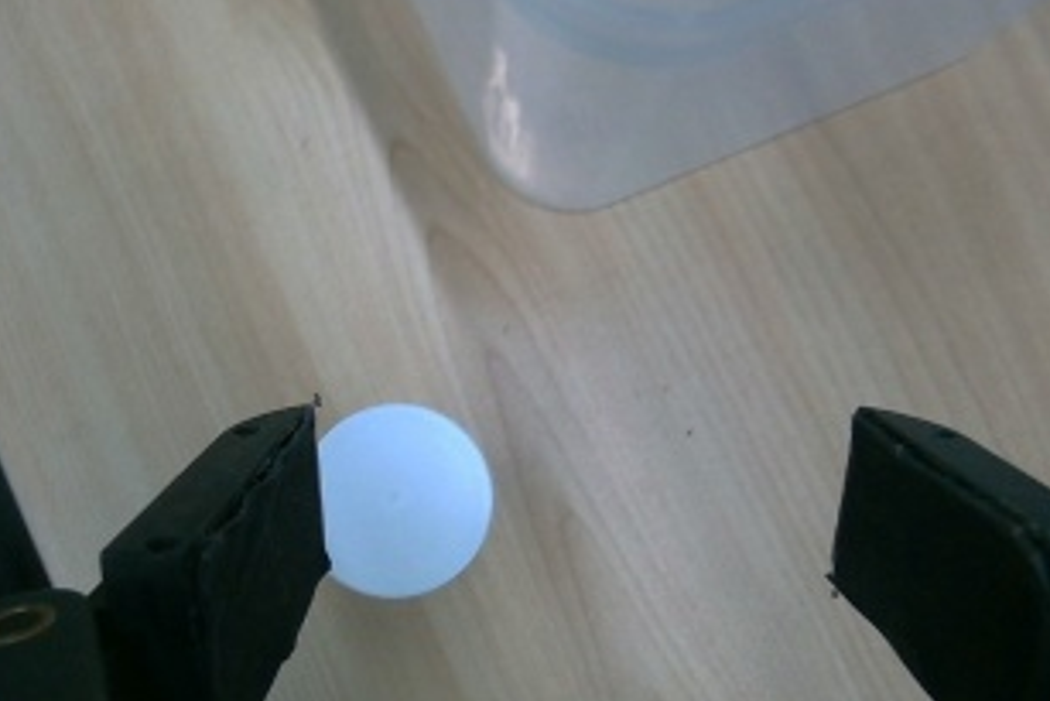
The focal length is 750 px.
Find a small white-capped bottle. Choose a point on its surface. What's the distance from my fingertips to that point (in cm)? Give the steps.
Where the fingertips would meet: pixel (574, 446), depth ≈ 11.2 cm
Small white-capped bottle: pixel (405, 500), depth ≈ 15.2 cm
Ahead = object depth - fingertip depth = 15.2 - 11.2 = 4.0 cm
Right of the fingertips ≈ -3.1 cm
Down from the fingertips ≈ 1.4 cm
Total distance = sqrt(ahead^2 + right^2 + down^2) = sqrt(4.0^2 + (-3.1)^2 + 1.4^2) = 5.3 cm
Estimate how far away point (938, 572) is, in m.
0.08
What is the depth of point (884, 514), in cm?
8.7
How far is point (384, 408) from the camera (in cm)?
15.6
